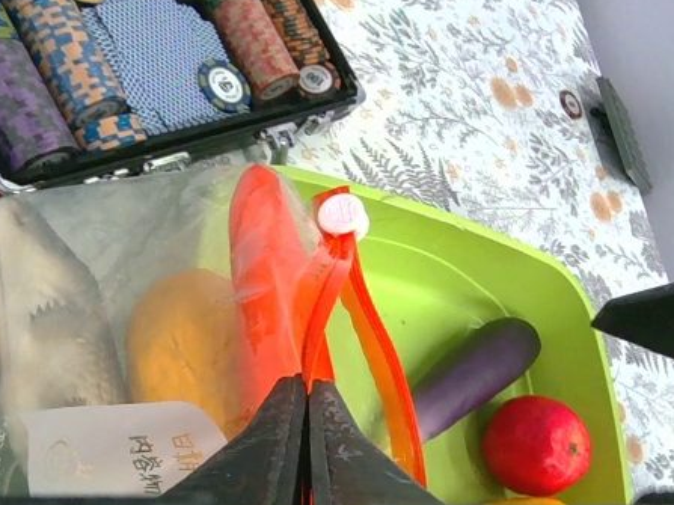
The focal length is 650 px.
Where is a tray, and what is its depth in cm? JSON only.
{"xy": [451, 275], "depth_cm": 52.3}
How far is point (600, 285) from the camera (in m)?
0.711
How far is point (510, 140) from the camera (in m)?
0.693
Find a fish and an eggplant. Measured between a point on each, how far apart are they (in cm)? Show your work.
Fish: at (47, 330), depth ≈ 19.5 cm
Eggplant: at (492, 358), depth ≈ 49.5 cm
Offset in the image plane ≈ 21.8 cm
Depth offset = 49.5 − 19.5 = 30.0 cm
Straight-line distance = √(offset in the image plane² + depth offset²) = √(21.8² + 30.0²) = 37.1 cm
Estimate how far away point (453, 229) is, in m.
0.463
